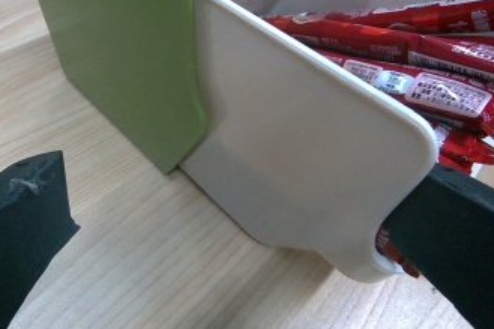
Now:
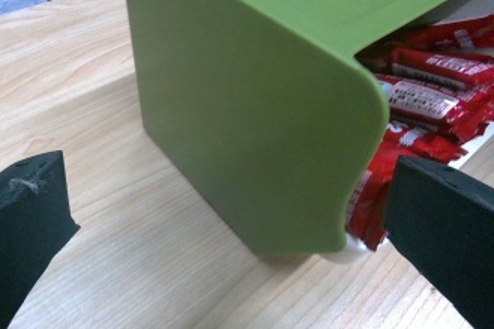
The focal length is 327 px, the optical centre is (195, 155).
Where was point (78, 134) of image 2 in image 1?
[0, 85]
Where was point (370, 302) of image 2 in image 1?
hidden
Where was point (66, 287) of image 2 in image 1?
out of view
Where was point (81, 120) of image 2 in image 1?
[4, 73]
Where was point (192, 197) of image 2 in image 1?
[110, 131]
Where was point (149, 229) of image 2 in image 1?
[65, 160]
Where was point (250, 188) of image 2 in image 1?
[140, 98]
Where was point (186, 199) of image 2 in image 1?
[104, 133]
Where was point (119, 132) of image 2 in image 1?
[41, 81]
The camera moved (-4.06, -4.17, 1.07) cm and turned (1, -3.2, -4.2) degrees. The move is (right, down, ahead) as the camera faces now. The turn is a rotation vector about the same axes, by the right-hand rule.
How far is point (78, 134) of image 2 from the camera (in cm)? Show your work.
Match in image 1: (0, 85)
Lens distortion: small
Without the rotation = (0, 85) rotated by (-1, 3.2, 4.2) degrees = (30, 80)
Parallax in y = 80 - 134 = -54 px
Pixels from centre = 80 - 155 = -75 px
Depth = (focal length · move down - pixels from centre · move ahead) / parallax = (327 · (-4.17) - (-75) · 1.07) / (-54) = (-1363.59 - (-80.25)) / (-54) = -1283.34 / (-54) = 23.8 cm
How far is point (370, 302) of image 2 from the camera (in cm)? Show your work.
Match in image 1: hidden, so can't triangulate
Estimated depth ≈ 16.8 cm
